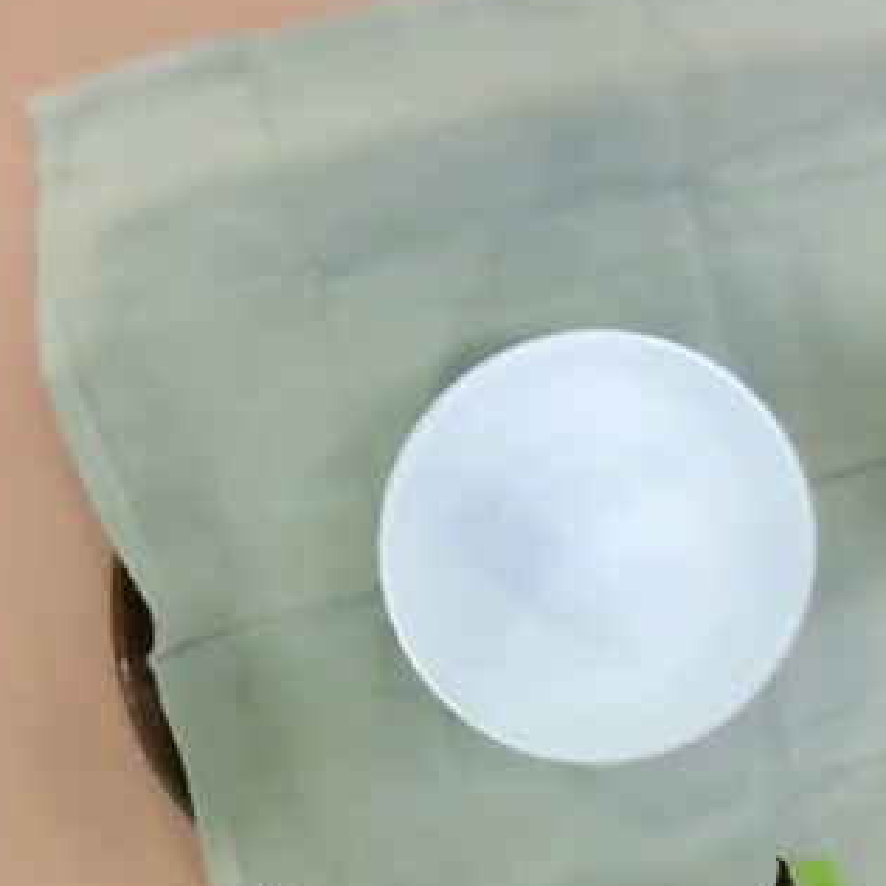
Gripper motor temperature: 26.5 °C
Query: Estimate the true distance between the green mat at x=313, y=161 and the pale blue bowl at x=597, y=544. Measure in mm. No need to be exact. Digits only.
Result: 137
Query: width of the pale blue bowl at x=597, y=544 in mm? No need to be exact. Digits only.
Result: 115
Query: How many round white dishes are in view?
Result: Just one
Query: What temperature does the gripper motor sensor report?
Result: 26.5 °C
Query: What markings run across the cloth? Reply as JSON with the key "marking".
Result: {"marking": "fold creases"}
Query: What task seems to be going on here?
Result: Perhaps picking up or placing a dish
